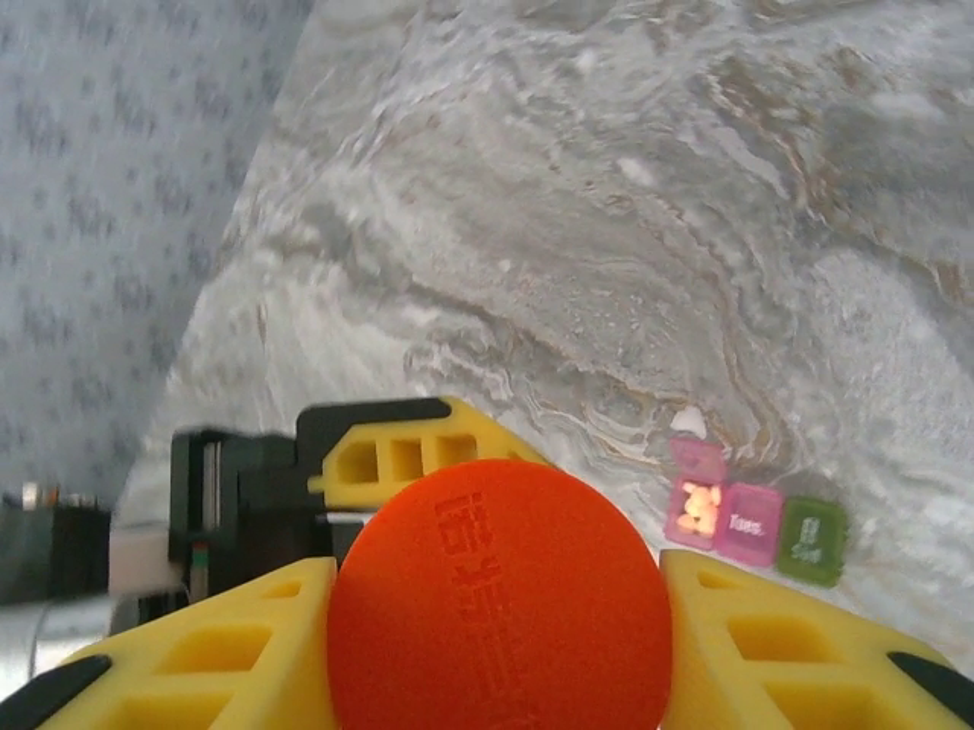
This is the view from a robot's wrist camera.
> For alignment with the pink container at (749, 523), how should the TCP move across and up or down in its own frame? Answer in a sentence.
The sideways and vertical offset from the gripper's axis to the pink container at (749, 523) is 0.136m right and 0.135m down.
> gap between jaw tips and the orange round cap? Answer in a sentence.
The orange round cap sits 0.014m from the gripper's fingertips.
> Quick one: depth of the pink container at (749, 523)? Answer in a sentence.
The z-distance from the camera to the pink container at (749, 523) is 0.310m.
